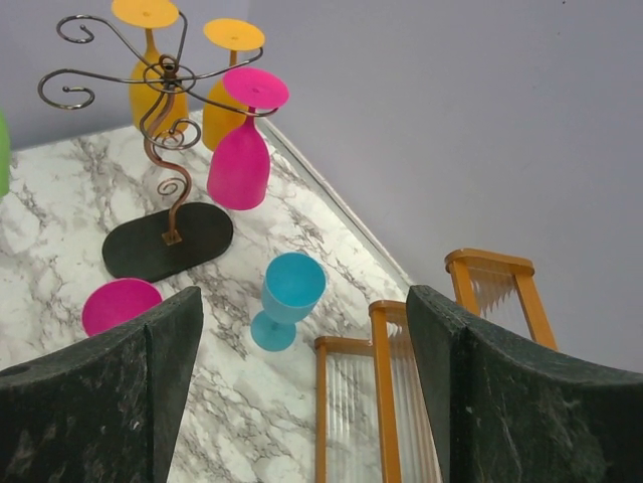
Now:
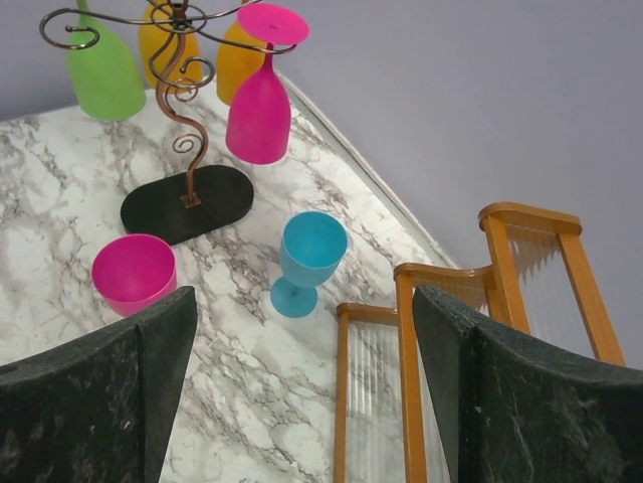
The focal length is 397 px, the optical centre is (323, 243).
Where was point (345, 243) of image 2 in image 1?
[323, 282]
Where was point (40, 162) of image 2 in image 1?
[19, 200]
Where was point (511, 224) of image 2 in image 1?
[474, 268]
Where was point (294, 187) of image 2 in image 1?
[272, 223]
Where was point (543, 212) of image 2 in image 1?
[500, 257]
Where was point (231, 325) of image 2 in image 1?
[213, 361]
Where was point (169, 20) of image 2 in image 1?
[160, 80]
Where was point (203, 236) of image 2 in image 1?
[184, 273]
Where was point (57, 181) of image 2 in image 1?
[37, 219]
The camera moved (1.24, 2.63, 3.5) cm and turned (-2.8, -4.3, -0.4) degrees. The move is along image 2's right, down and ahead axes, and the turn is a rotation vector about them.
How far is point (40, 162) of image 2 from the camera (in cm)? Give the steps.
Same point in image 1: (19, 200)
Lens distortion: small
With the camera's turn undone = (19, 200) rotated by (2.8, 4.3, 0.4) degrees = (62, 181)
Parallax in x = 62 - 40 = 22 px
Pixels from centre = 62 - 323 = -261 px
Depth = (focal length · move right - pixels from centre · move ahead) / parallax = (397 · 1.24 - (-261) · 3.5) / 22 = (492.28 - (-913.5)) / 22 = 1405.78 / 22 = 63.9 cm
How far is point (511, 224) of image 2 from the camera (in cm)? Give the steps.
Same point in image 1: (474, 268)
Lens distortion: small
With the camera's turn undone = (474, 268) rotated by (2.8, 4.3, 0.4) degrees = (509, 250)
Parallax in y = 250 - 224 = 26 px
Pixels from centre = 250 - 243 = 7 px
Depth = (focal length · move down - pixels from centre · move ahead) / parallax = (397 · 2.63 - 7 · 3.5) / 26 = (1044.11 - 24.5) / 26 = 1019.61 / 26 = 39.2 cm
